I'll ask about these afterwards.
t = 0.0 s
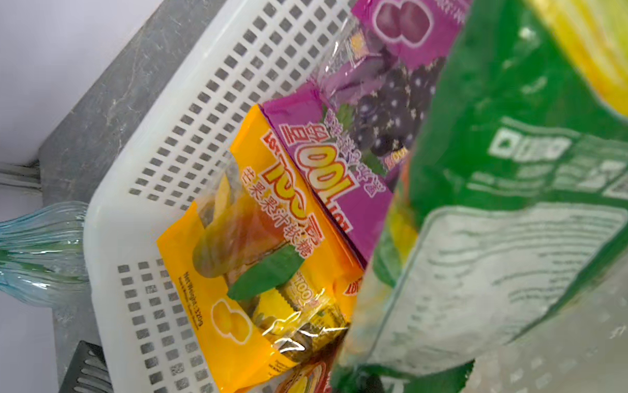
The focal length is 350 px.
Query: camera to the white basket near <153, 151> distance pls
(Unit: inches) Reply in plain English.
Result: Looks like 10.2 inches.
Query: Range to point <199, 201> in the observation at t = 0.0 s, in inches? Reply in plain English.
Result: That's 10.6 inches.
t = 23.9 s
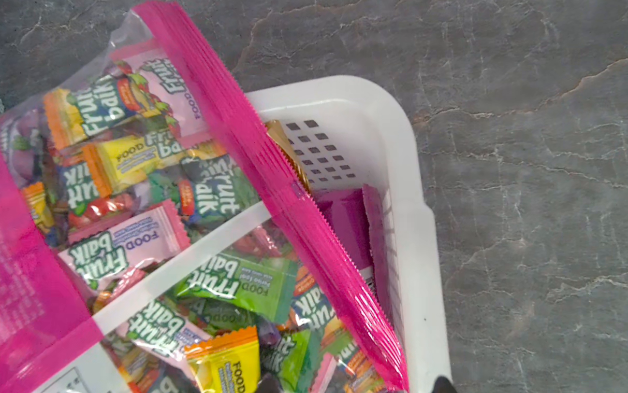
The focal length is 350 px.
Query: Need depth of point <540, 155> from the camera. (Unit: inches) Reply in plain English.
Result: I'd say 8.6 inches.
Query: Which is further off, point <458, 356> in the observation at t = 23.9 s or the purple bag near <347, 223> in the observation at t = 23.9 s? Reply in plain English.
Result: Point <458, 356> in the observation at t = 23.9 s is further away.
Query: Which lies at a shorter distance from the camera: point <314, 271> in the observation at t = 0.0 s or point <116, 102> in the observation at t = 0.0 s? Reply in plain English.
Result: Going with point <314, 271> in the observation at t = 0.0 s.
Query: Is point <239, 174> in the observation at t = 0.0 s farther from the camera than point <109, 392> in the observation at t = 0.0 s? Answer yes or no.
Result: no
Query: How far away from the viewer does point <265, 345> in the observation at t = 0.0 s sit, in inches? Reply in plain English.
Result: About 8.6 inches.
